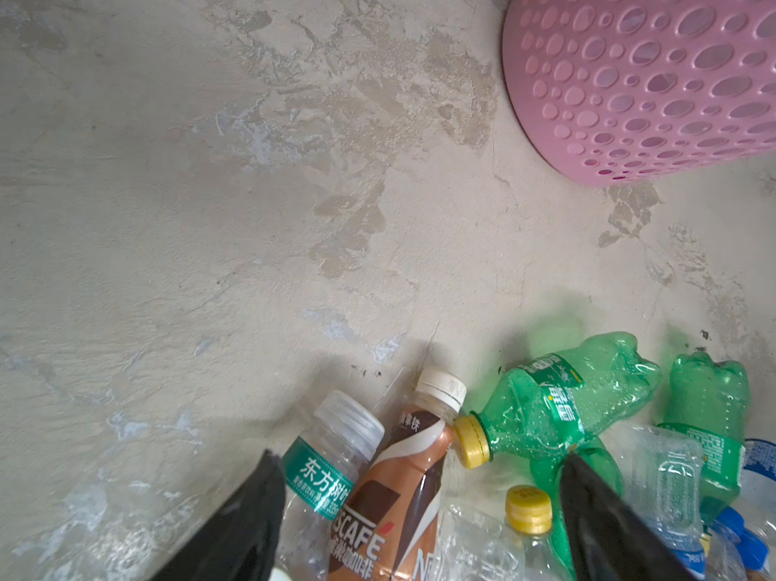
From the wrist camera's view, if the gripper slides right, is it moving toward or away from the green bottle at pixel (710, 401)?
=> Toward
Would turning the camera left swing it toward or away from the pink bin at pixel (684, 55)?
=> Away from
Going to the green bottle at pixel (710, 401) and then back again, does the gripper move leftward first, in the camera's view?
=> No
